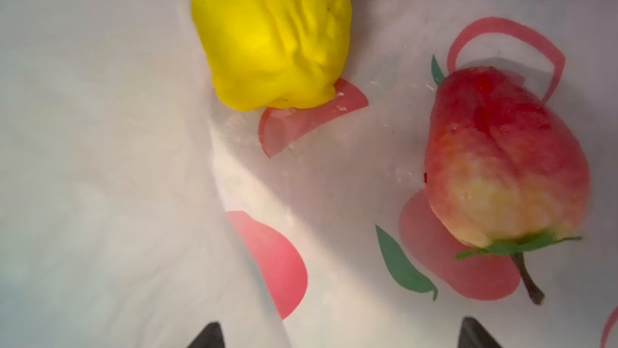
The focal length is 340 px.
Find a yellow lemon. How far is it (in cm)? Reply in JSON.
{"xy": [272, 20], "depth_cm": 12.5}
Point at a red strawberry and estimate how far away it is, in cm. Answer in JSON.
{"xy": [505, 158], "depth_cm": 12.2}
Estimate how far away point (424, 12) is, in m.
0.165
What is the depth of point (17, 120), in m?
0.238
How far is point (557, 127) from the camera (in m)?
0.126
